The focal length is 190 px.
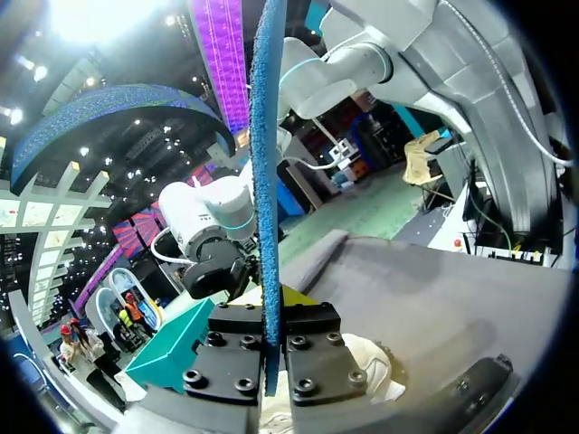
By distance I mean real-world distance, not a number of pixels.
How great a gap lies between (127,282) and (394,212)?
21.822 ft

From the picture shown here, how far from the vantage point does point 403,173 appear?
3.34 meters

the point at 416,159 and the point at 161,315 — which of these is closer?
the point at 416,159

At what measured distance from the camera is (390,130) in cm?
394.7

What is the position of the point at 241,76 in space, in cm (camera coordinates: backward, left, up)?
(-430.0, 118.0, 399.0)

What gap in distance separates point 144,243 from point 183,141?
12.442 feet

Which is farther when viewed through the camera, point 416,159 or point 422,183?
point 416,159

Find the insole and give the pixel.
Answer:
(267,173)

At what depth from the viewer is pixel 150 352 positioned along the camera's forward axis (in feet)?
1.47

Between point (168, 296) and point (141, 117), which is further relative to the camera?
point (168, 296)

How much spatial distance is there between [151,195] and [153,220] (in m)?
0.90

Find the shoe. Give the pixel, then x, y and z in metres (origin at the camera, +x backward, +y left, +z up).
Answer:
[366, 366], at (-0.128, -0.081, -0.145)

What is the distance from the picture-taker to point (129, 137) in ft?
11.88

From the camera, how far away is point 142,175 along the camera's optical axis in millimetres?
5156

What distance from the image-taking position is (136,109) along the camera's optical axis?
2707 mm

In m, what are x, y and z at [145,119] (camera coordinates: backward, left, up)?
(-3.468, 3.486, 2.455)

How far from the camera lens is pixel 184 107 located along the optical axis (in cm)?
370.3

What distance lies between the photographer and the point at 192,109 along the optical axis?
4.00 meters

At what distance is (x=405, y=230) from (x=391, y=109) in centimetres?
358.6
